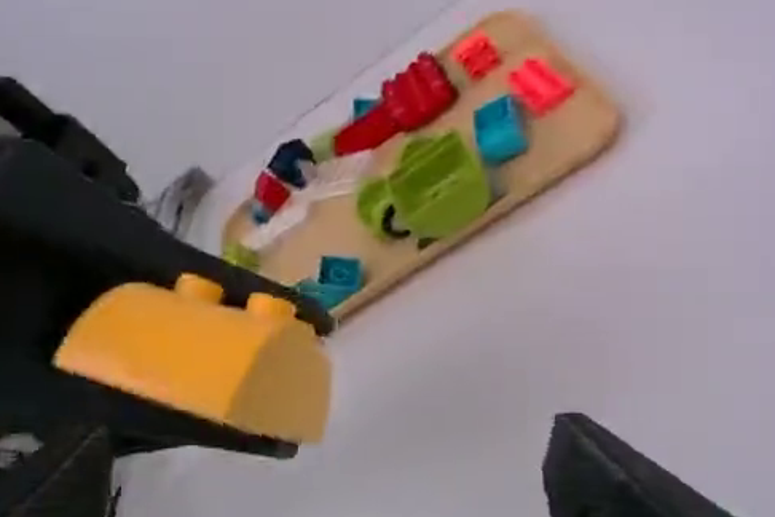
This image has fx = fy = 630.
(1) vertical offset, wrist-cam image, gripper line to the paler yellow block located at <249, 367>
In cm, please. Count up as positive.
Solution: 1.1
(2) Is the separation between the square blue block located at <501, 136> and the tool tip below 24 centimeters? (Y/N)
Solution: N
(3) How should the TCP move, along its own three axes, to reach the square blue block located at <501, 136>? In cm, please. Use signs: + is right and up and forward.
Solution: (12.5, -7.0, 36.8)
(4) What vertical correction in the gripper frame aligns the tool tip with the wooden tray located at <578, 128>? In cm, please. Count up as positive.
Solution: -5.8
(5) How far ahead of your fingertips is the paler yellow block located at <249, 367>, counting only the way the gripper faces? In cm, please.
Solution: 0.6
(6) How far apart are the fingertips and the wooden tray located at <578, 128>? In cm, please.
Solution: 39.4
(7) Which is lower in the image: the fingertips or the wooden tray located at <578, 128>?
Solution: the fingertips
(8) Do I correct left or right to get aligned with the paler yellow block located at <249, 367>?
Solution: left
